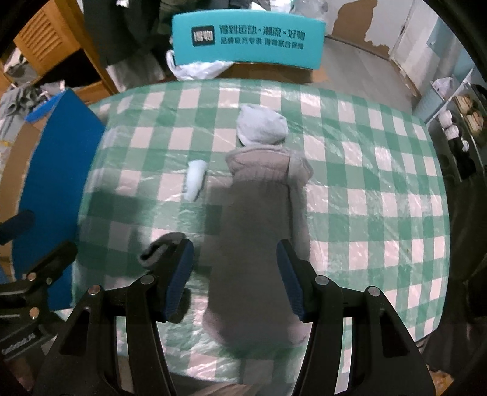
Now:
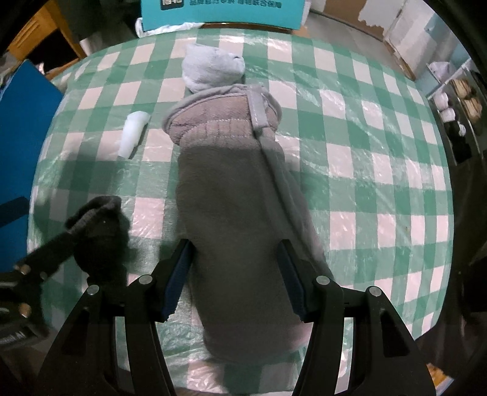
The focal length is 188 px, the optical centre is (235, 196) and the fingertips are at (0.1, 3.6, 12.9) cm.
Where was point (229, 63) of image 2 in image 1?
[279, 127]
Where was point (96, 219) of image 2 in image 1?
[166, 252]
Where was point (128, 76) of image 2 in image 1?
[179, 121]
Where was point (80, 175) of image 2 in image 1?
[142, 212]
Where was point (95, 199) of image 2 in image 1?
[165, 235]
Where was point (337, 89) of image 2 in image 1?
[355, 139]
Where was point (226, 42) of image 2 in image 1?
[266, 96]
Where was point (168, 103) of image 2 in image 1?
[222, 153]
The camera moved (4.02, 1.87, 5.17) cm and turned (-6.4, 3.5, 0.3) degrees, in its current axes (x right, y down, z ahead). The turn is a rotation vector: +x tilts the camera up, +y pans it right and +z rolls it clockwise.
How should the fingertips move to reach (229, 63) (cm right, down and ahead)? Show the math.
In image 1: (279, 127)
Lens distortion: too large to triangulate
Depth by eye ≈ 13.5 cm
Right of the camera ≈ -0.5 cm
Down from the camera ≈ -11.7 cm
From the fingertips = (right, down, depth) - fingertips = (-0.5, -11.7, 13.5) - (0.1, 3.6, 12.9) = (-0.6, -15.3, 0.6) cm
If I closed now, would that point be between the fingertips? no
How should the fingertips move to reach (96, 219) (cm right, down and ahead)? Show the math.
In image 1: (166, 252)
Lens distortion: too large to triangulate
Depth by eye ≈ 12.4 cm
Right of the camera ≈ -11.6 cm
Down from the camera ≈ 1.8 cm
From the fingertips = (right, down, depth) - fingertips = (-11.6, 1.8, 12.4) - (0.1, 3.6, 12.9) = (-11.7, -1.8, -0.5) cm
If I closed now, would that point be between the fingertips? no
